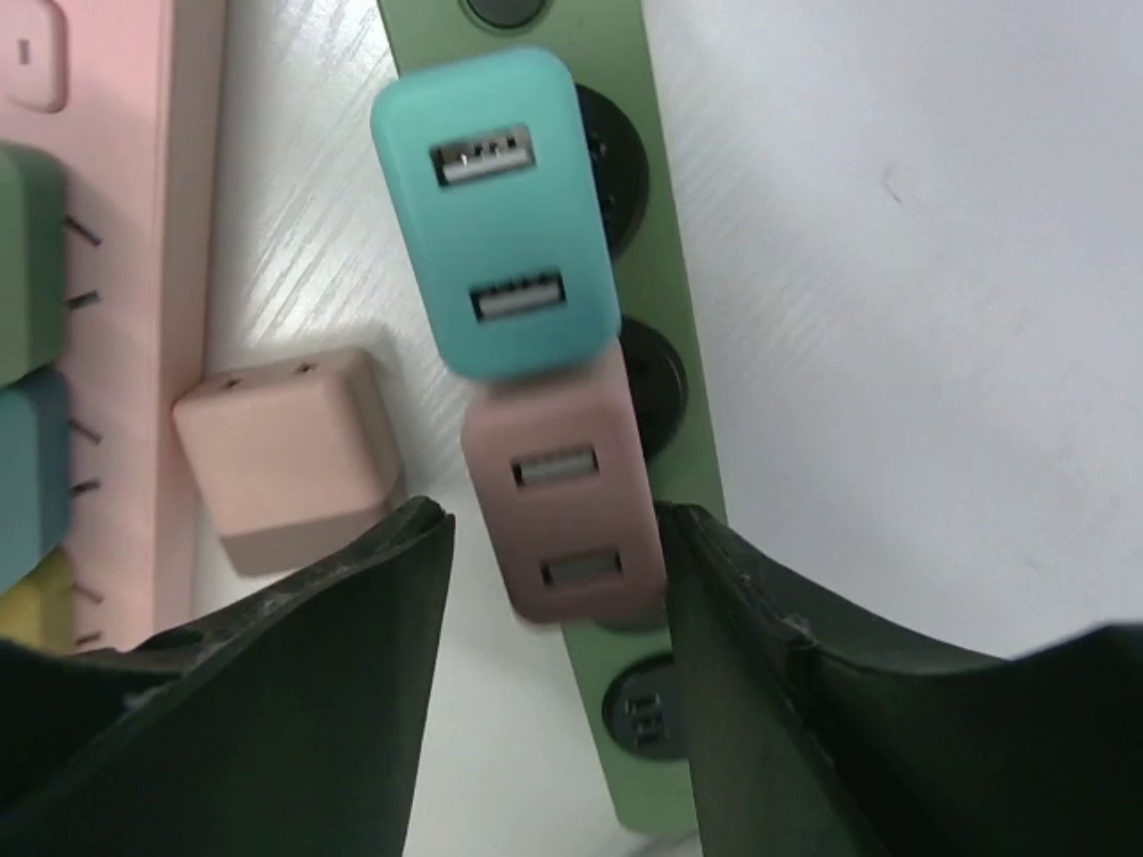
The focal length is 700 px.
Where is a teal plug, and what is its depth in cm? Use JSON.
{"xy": [483, 143], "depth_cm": 8.7}
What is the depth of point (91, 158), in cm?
12.6
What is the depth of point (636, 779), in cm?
19.5
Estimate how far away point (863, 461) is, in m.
0.193
